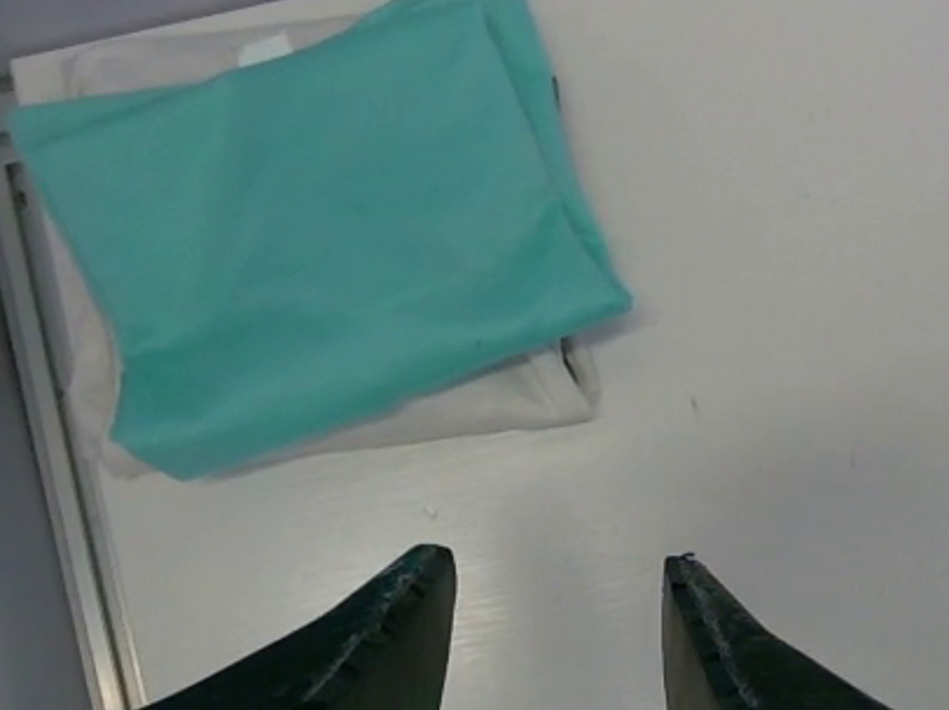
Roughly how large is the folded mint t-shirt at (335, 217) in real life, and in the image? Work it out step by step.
Physical span ≈ 22.5 cm
Edge pixels: (95, 298), (563, 142)
Apparent span = √((563 − 95)² + (298 − 142)²) = 493 px
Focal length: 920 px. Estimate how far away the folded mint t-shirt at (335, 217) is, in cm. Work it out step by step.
Distance = focal length × physical span ÷ apparent span = 920 × 22.5 ÷ 493 = 42.0 cm
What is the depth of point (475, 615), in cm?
45.4
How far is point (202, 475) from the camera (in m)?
0.41
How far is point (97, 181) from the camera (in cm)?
40.6
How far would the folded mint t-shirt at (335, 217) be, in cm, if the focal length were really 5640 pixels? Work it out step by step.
Distance = focal length × physical span ÷ apparent span = 5640 × 22.5 ÷ 493 = 257.4 cm
